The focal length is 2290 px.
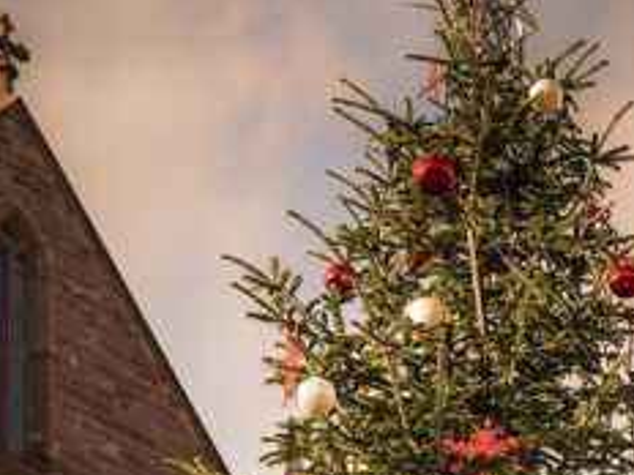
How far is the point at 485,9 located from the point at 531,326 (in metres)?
3.21

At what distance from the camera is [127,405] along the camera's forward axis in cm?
2880

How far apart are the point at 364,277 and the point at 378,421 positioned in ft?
4.61

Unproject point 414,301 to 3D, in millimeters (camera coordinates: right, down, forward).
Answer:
(682, 452, 16136)

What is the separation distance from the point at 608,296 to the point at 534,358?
2.41 ft

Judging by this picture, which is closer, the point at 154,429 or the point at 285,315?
the point at 285,315

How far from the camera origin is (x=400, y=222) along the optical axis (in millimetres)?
16997

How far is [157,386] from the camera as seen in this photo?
29493 mm

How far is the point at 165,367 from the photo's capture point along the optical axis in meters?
29.9

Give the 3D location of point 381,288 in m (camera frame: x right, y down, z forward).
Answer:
(0.46, 0.37, 16.62)

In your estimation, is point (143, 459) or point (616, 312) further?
point (143, 459)

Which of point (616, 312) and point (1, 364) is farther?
point (1, 364)

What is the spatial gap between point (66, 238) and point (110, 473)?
3574 millimetres

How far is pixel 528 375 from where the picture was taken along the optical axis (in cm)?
1621

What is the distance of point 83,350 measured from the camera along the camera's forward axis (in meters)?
28.8

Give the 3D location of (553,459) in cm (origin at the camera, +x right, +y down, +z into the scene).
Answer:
(163, 154, 1584)

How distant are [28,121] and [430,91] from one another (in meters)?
13.5

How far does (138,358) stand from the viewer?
2957 cm

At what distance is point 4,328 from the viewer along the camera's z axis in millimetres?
28220

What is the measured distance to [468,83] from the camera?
17.5 metres

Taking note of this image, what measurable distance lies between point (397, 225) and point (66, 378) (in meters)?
11.9
